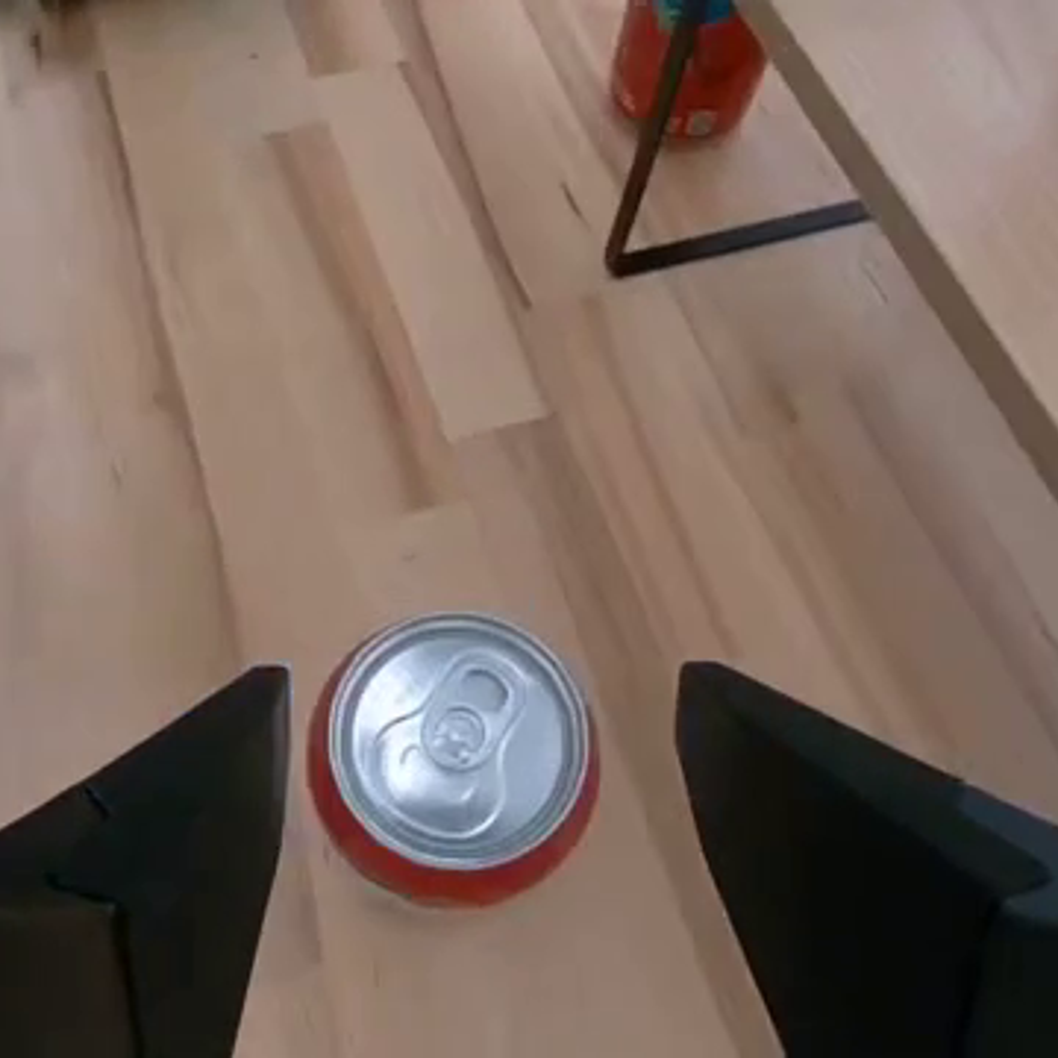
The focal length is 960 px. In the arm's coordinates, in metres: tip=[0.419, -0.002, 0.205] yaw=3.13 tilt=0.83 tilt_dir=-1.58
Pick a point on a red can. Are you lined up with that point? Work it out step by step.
Red can: pixel (721, 77)
Going straight down, the gripper lands at: (455, 835)
Offset right in the image ≈ 0.121 m
Offset up in the image ≈ 0.324 m
Image right, in the arm's axes = (cos(yaw), sin(yaw)) = (cos(3.13), sin(3.13)) = (-1.000, 0.012)
Image up, in the arm's axes = (-sin(yaw), cos(yaw)) = (-0.012, -1.000)
Move = offset right · image right + offset up · image up = 0.121 · (-1.000, 0.012) + 0.324 · (-0.012, -1.000) = (-0.125, -0.323) m
Target = tip + move = (0.419, -0.002) + (-0.125, -0.323) = (0.294, -0.325) m
Length of the move = √((-0.125)² + (-0.323)²) = 0.346 m
Lined up (within 0.02 m)? 0.346 ≥ 0.02, so no
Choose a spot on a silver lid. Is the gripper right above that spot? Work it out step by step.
Silver lid: pixel (459, 709)
Going straight down, the gripper lands at: (455, 835)
Offset right in the image ≈ 0.001 m
Offset up in the image ≈ 0.025 m
Image right, in the arm's axes = (cos(yaw), sin(yaw)) = (cos(3.13), sin(3.13)) = (-1.000, 0.012)
Image up, in the arm's axes = (-sin(yaw), cos(yaw)) = (-0.012, -1.000)
Move = offset right · image right + offset up · image up = 0.001 · (-1.000, 0.012) + 0.025 · (-0.012, -1.000) = (-0.001, -0.025) m
Target = tip + move = (0.419, -0.002) + (-0.001, -0.025) = (0.418, -0.027) m
Length of the move = √((-0.001)² + (-0.025)²) = 0.025 m
Lined up (within 0.02 m)? 0.025 ≥ 0.02, so no
